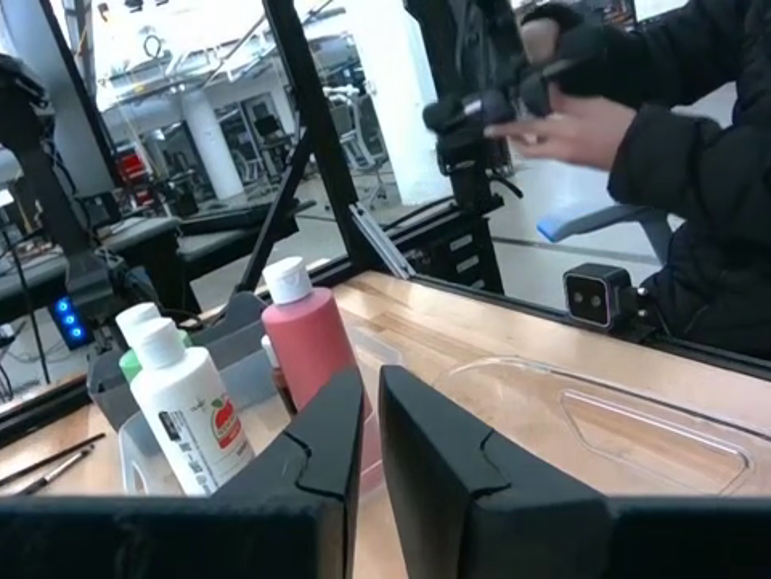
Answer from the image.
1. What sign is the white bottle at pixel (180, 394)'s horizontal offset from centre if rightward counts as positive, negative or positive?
negative
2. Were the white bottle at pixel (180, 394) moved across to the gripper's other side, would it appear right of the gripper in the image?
yes
